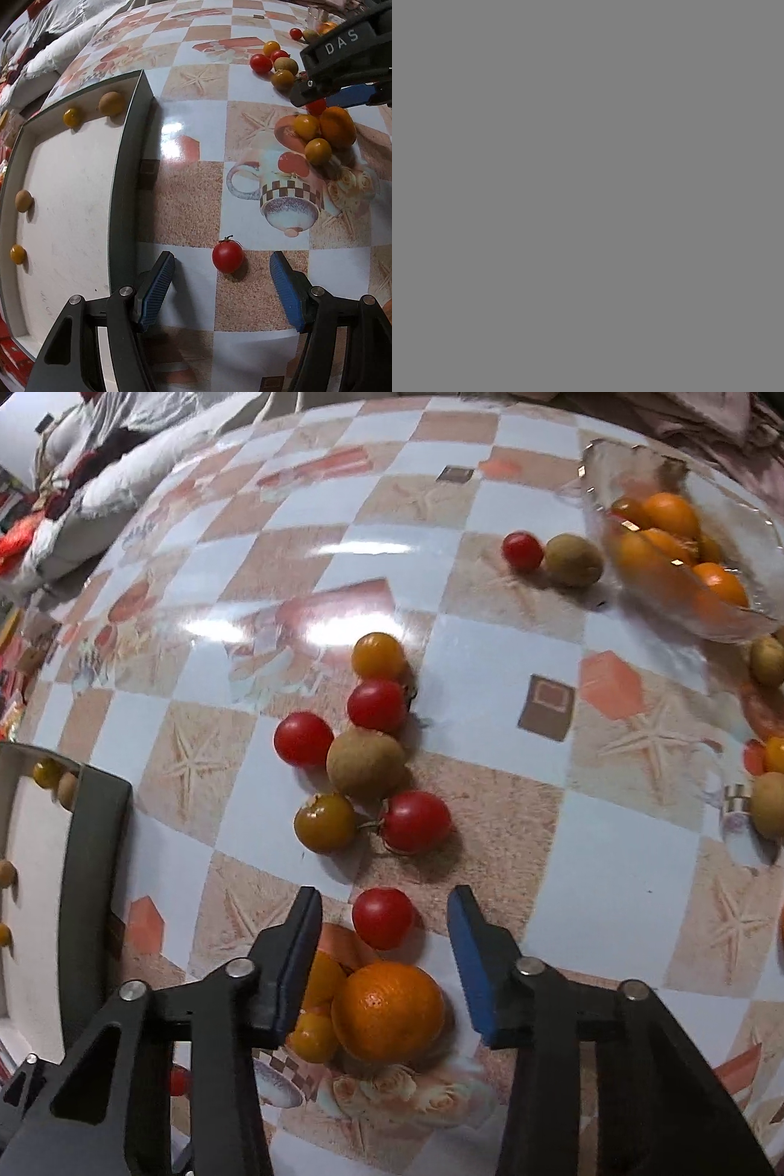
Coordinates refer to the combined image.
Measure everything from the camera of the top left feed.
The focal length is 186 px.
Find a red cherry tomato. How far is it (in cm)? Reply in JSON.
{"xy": [227, 256], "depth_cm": 10.8}
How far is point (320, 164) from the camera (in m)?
0.127
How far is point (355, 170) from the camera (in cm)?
13.4
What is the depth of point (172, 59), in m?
0.167
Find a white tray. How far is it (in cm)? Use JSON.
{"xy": [69, 187], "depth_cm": 13.0}
